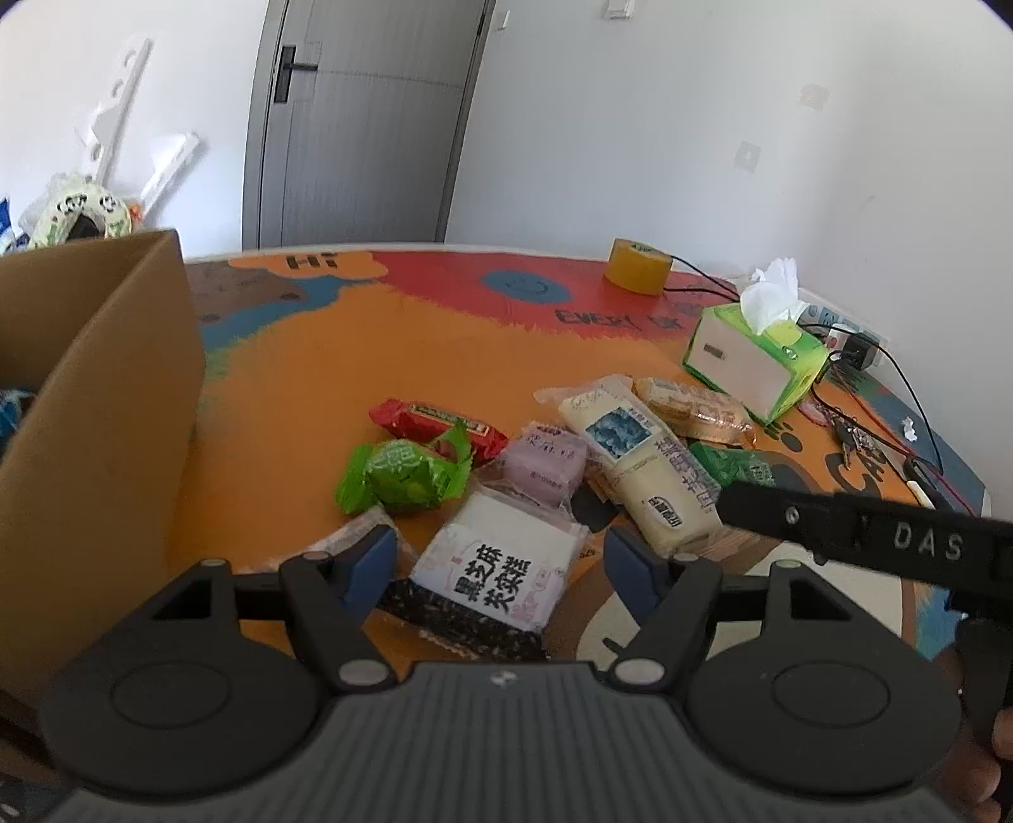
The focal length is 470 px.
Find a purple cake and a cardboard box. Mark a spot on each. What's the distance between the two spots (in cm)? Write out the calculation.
Purple cake: at (545, 466), depth ≈ 21.0 cm
Cardboard box: at (108, 431), depth ≈ 9.5 cm
Gap across the image ≈ 12.7 cm
Depth gap = 21.0 - 9.5 = 11.5 cm
Total distance = √(gap across the image² + depth gap²) = √(12.7² + 11.5²) = 17.1 cm
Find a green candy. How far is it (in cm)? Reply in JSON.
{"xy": [402, 475], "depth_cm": 18.6}
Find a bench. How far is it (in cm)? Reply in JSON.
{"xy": [304, 380], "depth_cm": 26.8}
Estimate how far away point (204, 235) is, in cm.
144.1
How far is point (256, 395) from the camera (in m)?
0.246
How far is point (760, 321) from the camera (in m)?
0.337
